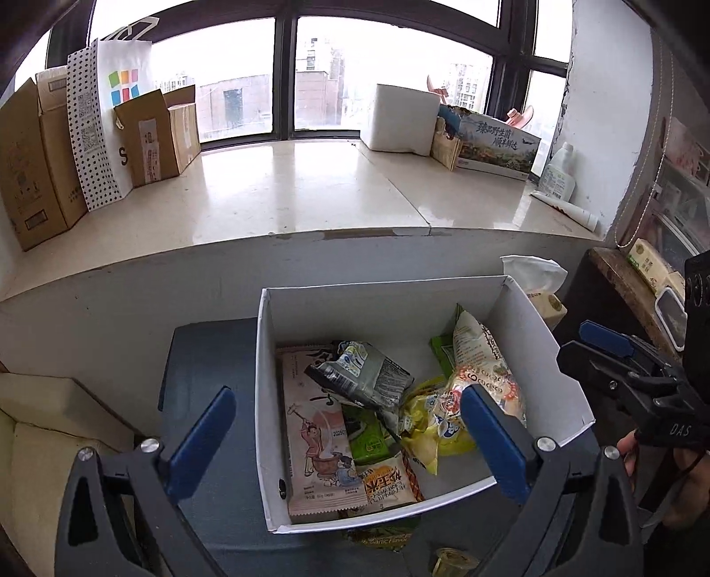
farther item, the snack pack seen at (381, 535) vs the white open box seen at (546, 350) - The white open box
depth reading for the grey chip bag seen at (361, 373) - 252 mm
larger camera distance the tissue pack seen at (539, 288) or pixel (274, 132) - Pixel (274, 132)
lens-to-pale stone windowsill seen at (288, 191) distance - 387 mm
deeper of pixel (474, 334) and pixel (452, 112) - Pixel (452, 112)
pixel (517, 172) range from camera - 610 mm
camera range to pixel (313, 307) - 273 mm
pixel (205, 360) vs pixel (413, 186) farther - Pixel (413, 186)
